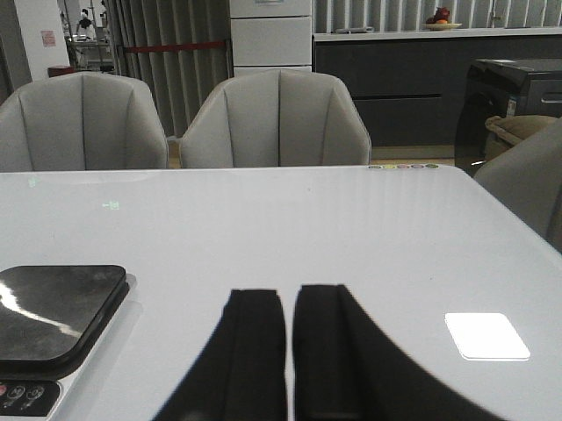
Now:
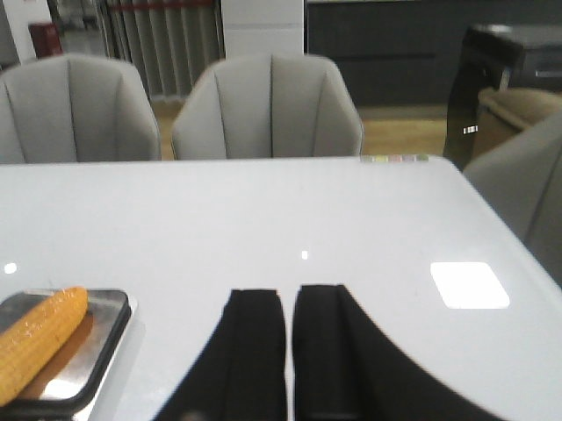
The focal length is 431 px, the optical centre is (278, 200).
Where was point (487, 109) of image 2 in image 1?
[495, 135]
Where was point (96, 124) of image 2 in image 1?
[105, 139]
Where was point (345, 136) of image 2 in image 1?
[353, 149]
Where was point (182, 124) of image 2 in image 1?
[190, 137]
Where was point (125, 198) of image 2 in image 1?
[129, 196]
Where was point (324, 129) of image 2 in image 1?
[332, 143]
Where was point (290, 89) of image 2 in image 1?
[298, 105]
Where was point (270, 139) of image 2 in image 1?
[278, 153]
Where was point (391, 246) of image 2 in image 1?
[402, 238]
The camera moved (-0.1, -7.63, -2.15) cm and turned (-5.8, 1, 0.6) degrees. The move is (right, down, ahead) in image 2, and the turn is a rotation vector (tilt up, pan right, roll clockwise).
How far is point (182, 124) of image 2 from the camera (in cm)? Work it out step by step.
Same point in image 1: (190, 137)
Lens distortion: small
Without the rotation = (190, 137) rotated by (5.8, -1, -0.6) degrees = (179, 92)
Shift in y = 92 − 124 = -32 px
Pixels from centre = 92 − 200 = -108 px
Depth = (focal length × move down − pixels from centre × move ahead) / shift = (431 × (-7.63) − (-108) × (-2.15)) / (-32) = (-3288.53 − 232.2) / (-32) = -3520.73 / (-32) = 110.0 cm
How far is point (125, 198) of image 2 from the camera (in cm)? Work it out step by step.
Same point in image 1: (129, 196)
Lens distortion: small
Without the rotation = (129, 196) rotated by (5.8, -1, -0.6) degrees = (119, 154)
Shift in y = 154 − 198 = -44 px
Pixels from centre = 154 − 200 = -46 px
Depth = (focal length × move down − pixels from centre × move ahead) / shift = (431 × (-7.63) − (-46) × (-2.15)) / (-44) = (-3288.53 − 98.9) / (-44) = -3387.43 / (-44) = 77.0 cm
